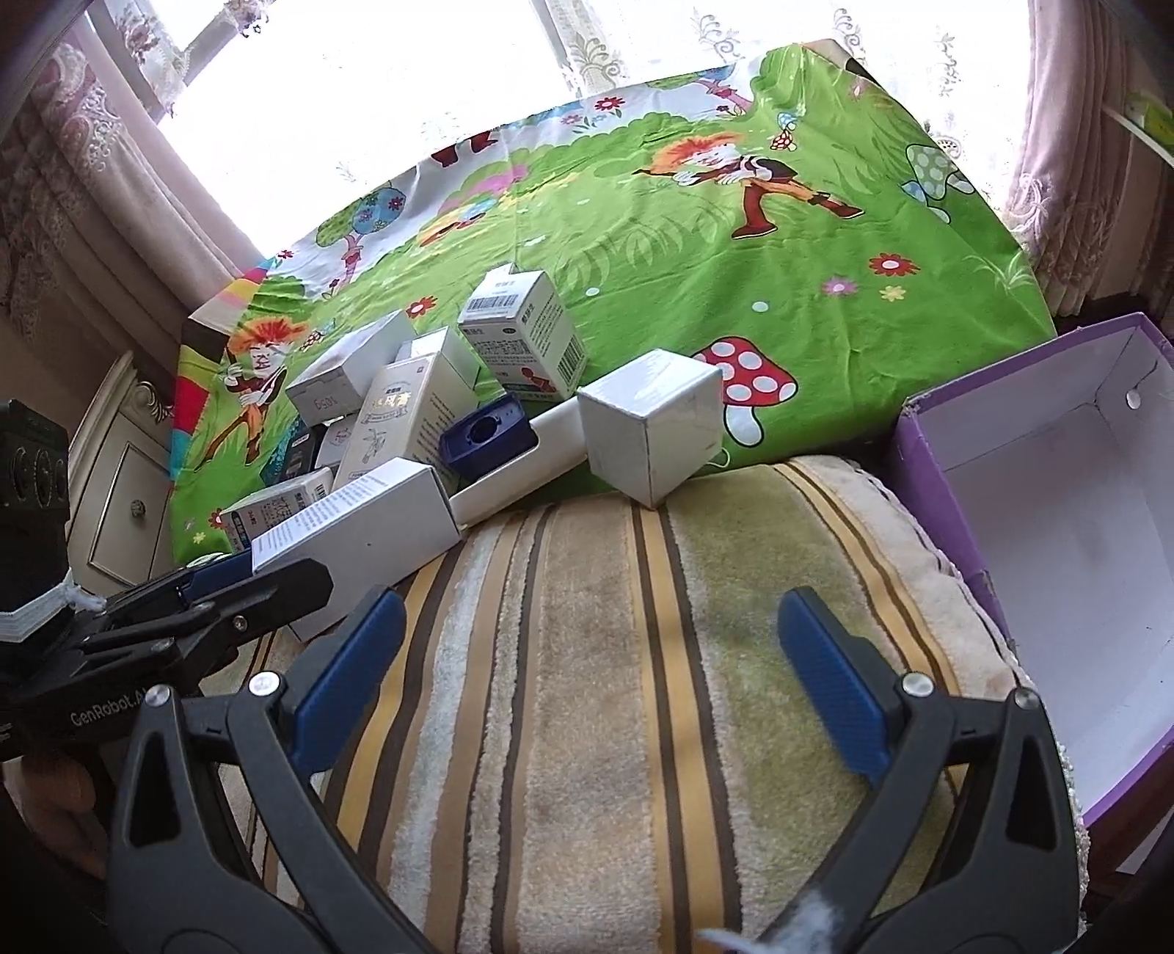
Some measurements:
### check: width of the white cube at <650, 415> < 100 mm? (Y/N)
Y.

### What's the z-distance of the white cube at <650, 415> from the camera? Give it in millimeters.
144

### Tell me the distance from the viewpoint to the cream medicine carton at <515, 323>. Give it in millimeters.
207

